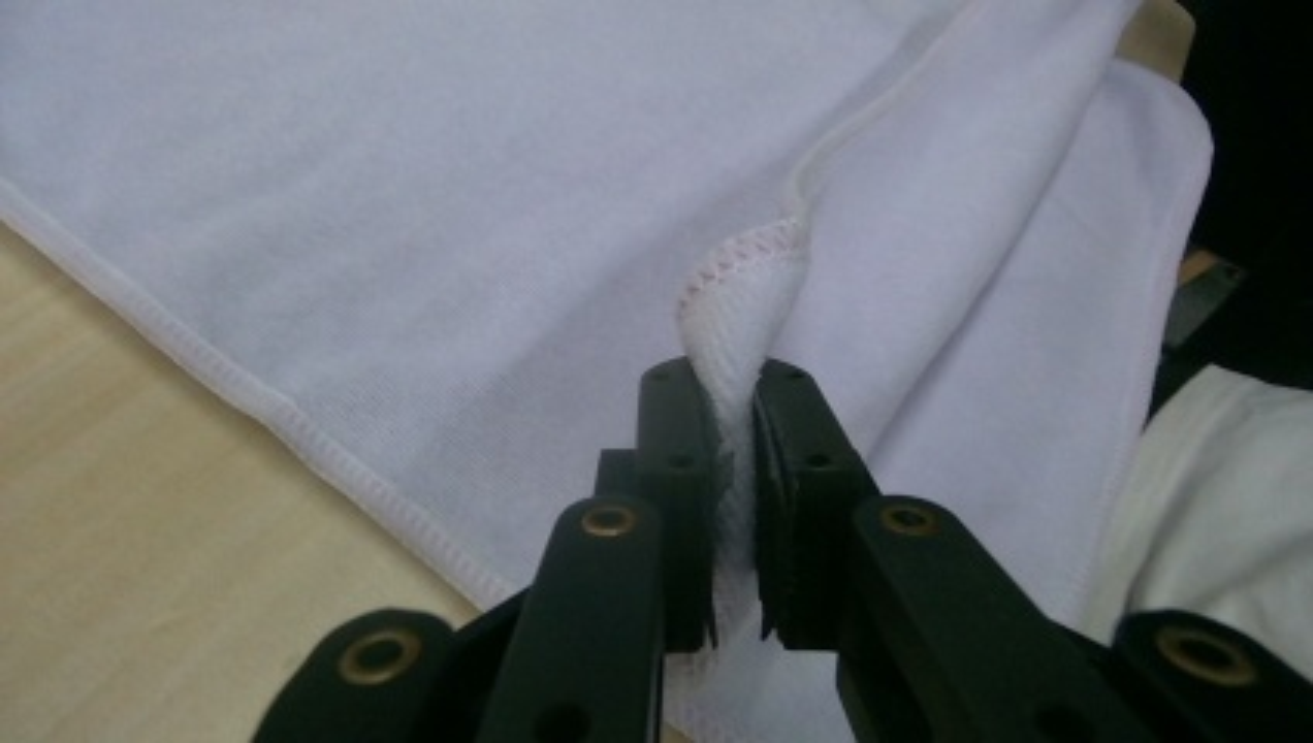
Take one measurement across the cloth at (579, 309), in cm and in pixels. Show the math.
Real size ≈ 30.5 cm
Edge pixels: (119, 309), (1162, 309)
Size in the image = 1162 - 119 = 1043 px
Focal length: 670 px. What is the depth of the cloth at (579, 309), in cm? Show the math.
Depth = focal length · real size / size in the image = 670 · 30.5 / 1043 = 19.6 cm
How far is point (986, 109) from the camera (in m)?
0.234
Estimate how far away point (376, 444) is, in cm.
14.9
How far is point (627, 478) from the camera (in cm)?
8.6
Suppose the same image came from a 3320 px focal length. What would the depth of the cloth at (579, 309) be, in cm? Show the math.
Depth = focal length · real size / size in the image = 3320 · 30.5 / 1043 = 97.1 cm
